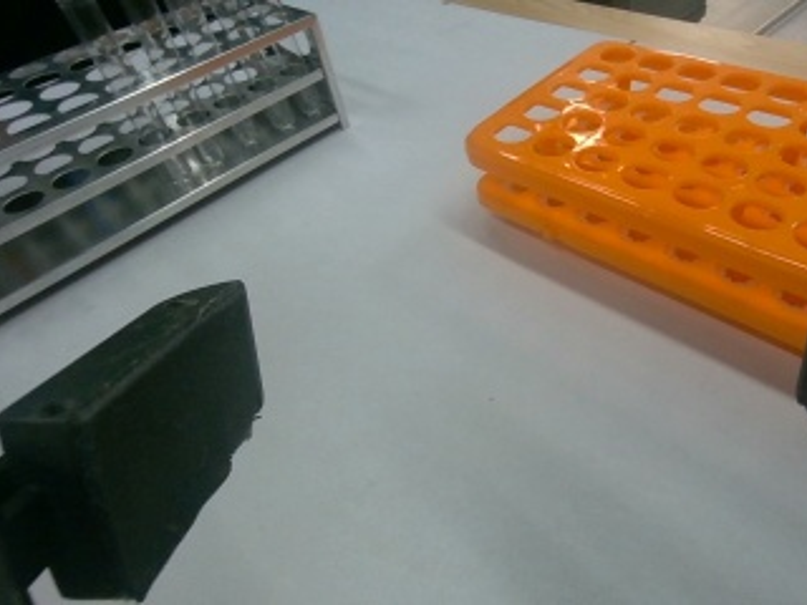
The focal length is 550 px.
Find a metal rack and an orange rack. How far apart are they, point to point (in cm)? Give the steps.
Metal rack: pixel (74, 170), depth ≈ 28.0 cm
Orange rack: pixel (740, 182), depth ≈ 21.0 cm
Gap in the image plane ≈ 31.0 cm
Depth gap = 28.0 − 21.0 = 7.0 cm
Distance = √(gap in the image plane² + depth gap²) = √(31.0² + 7.0²) = 31.8 cm
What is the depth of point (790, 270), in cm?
18.3
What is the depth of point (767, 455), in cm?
18.5
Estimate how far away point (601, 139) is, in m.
0.240
